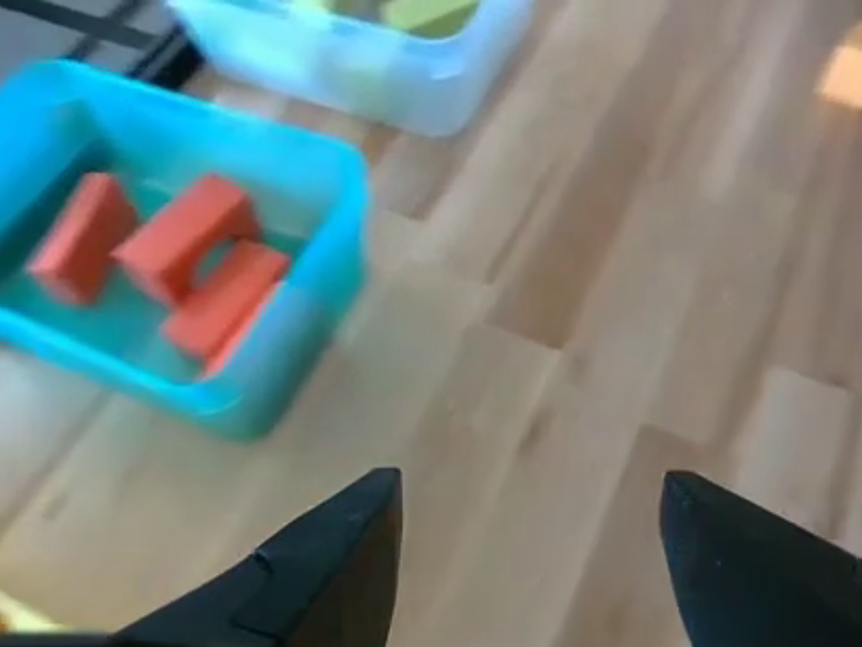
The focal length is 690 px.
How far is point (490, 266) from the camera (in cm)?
33.5
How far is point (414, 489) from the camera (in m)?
0.282
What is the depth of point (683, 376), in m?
0.302
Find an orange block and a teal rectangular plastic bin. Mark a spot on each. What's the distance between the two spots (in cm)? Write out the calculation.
Orange block: pixel (93, 224), depth: about 32.3 cm
Teal rectangular plastic bin: pixel (70, 123), depth: about 34.1 cm
Difference in the image plane: about 6.0 cm
Depth difference = 34.1 - 32.3 = 1.8 cm
Straight-line distance = sqrt(difference in the image plane^2 + depth difference^2) = sqrt(6.0^2 + 1.8^2) = 6.3 cm
